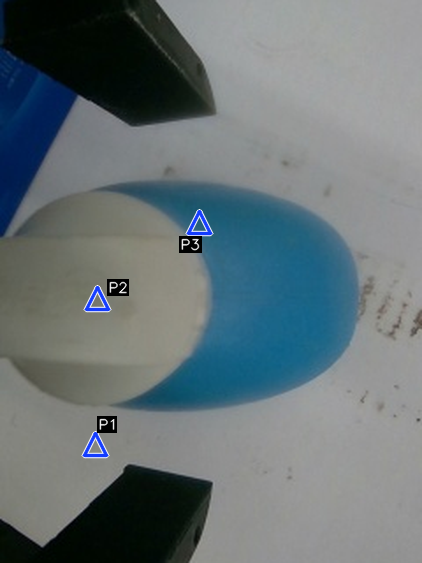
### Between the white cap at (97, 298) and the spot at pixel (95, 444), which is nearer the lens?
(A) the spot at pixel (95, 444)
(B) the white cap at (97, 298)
B

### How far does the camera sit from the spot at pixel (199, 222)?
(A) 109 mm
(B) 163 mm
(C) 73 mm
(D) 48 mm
C

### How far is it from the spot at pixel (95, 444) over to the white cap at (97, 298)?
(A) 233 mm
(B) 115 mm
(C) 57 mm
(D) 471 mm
A

